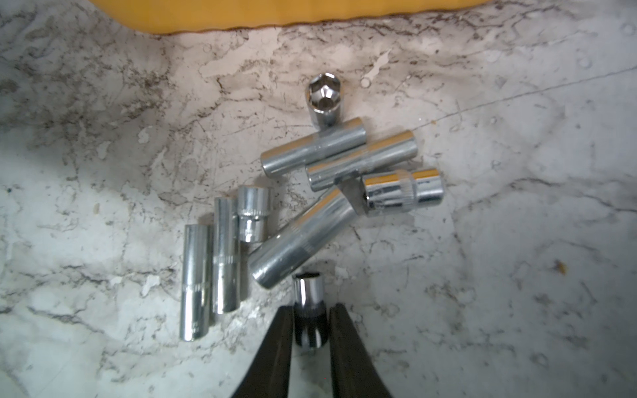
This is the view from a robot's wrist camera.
1. Suppose the wrist-camera picture is spun 180 degrees. Of the short chrome steel socket seen at [253, 196] or the silver socket seen at [343, 136], which ends up closer to the image's bottom?
A) the short chrome steel socket
B) the silver socket
B)
2. Consider two statements: the short chrome steel socket seen at [253, 196] is to the right of the thick socket seen at [386, 152], and the short chrome steel socket seen at [253, 196] is to the left of the thick socket seen at [386, 152]. Which statement fails, the second claim or the first claim?
A) the second claim
B) the first claim
B)
3. If the image is read out row by row starting from the top, is the silver socket seen at [343, 136] reached before the short chrome steel socket seen at [253, 196]?
A) no
B) yes
B)
